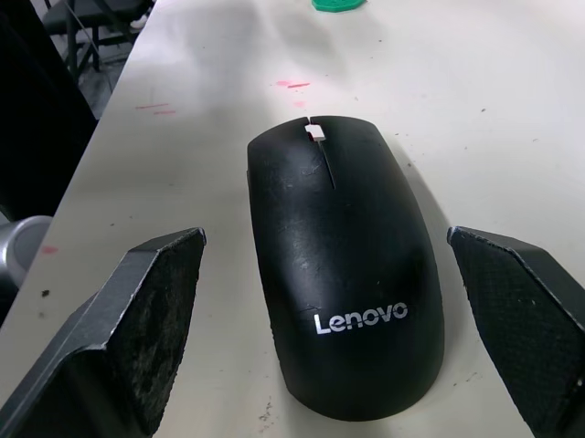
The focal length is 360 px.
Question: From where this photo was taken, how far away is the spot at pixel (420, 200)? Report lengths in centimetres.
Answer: 16.1

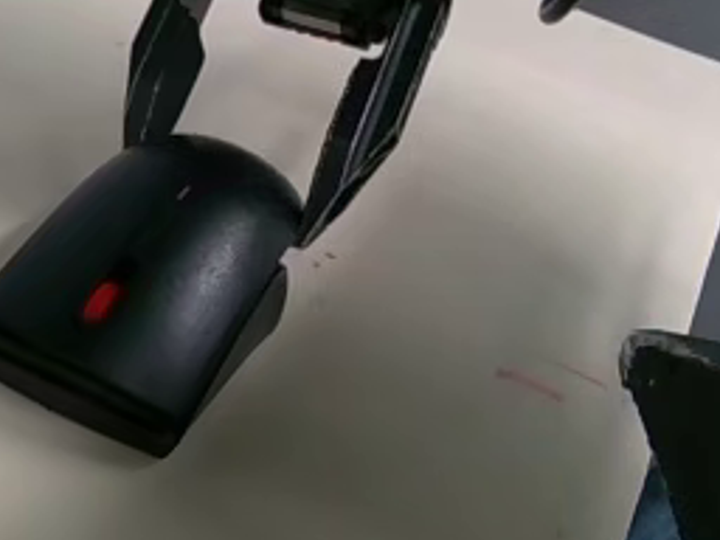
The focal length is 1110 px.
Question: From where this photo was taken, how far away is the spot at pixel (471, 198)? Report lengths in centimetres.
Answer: 42.8

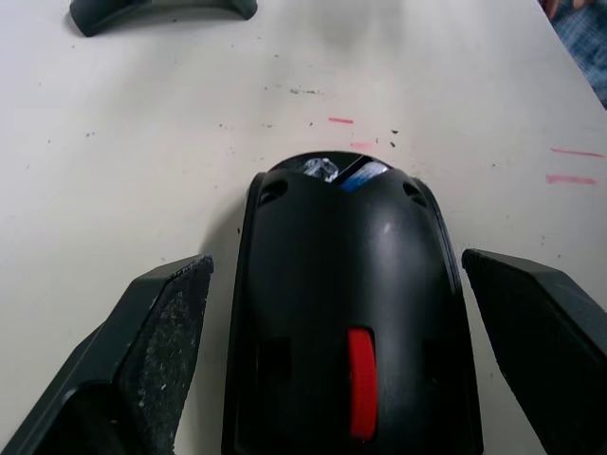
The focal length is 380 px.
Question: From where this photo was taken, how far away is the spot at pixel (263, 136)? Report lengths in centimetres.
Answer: 17.2

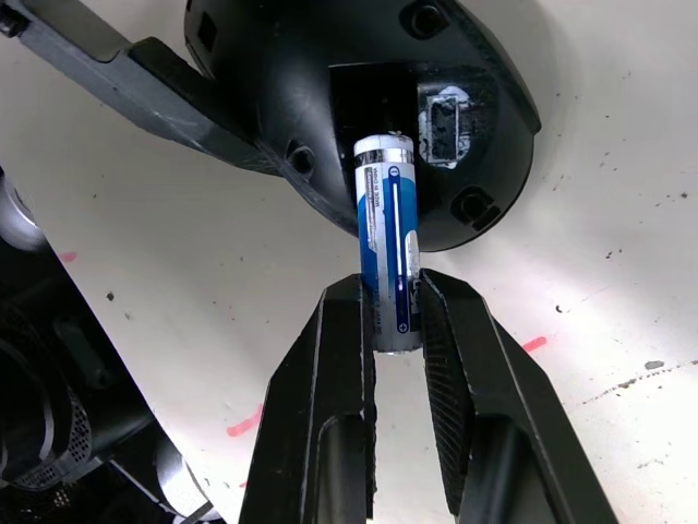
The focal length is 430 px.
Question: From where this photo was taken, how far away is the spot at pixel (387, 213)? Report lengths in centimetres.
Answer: 9.2

